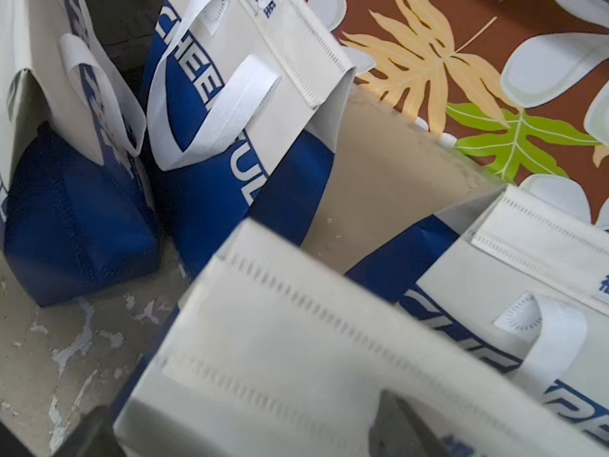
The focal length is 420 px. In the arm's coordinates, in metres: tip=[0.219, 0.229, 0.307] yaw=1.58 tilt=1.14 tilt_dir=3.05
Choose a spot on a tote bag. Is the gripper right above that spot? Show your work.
Tote bag: pixel (251, 405)
Where the gripper would land: (249, 427)
Gap right in the picture ≈ 0.000 m
Gap up in the picture ≈ 0.003 m
Picture right, in the arm's axes = (cos(yaw), sin(yaw)) = (cos(1.58), sin(1.58)) = (-0.009, 1.000)
Picture up, in the arm's axes = (-sin(yaw), cos(yaw)) = (-1.000, -0.009)
Move = gap right × picture right + gap up × picture up = 0.000 × (-0.009, 1.000) + 0.003 × (-1.000, -0.009) = (-0.003, 0.000) m
Goal = tip + move = (0.219, 0.229) + (-0.003, 0.000) = (0.216, 0.229) m
Distance to move = √((-0.003)² + 0.000²) = 0.003 m
Lined up (within 0.02 m)? 0.003 < 0.02, so yes
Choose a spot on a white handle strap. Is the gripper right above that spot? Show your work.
White handle strap: pixel (243, 94)
Where the gripper would land: (249, 427)
Gap right in the picture ≈ 0.011 m
Gap up in the picture ≈ 0.192 m
Picture right, in the arm's axes = (cos(yaw), sin(yaw)) = (cos(1.58), sin(1.58)) = (-0.009, 1.000)
Picture up, in the arm's axes = (-sin(yaw), cos(yaw)) = (-1.000, -0.009)
Move = gap right × picture right + gap up × picture up = 0.011 × (-0.009, 1.000) + 0.192 × (-1.000, -0.009) = (-0.192, 0.009) m
Goal = tip + move = (0.219, 0.229) + (-0.192, 0.009) = (0.027, 0.238) m
Distance to move = √((-0.192)² + 0.009²) = 0.192 m
Lined up (within 0.02 m)? 0.192 ≥ 0.02, so no
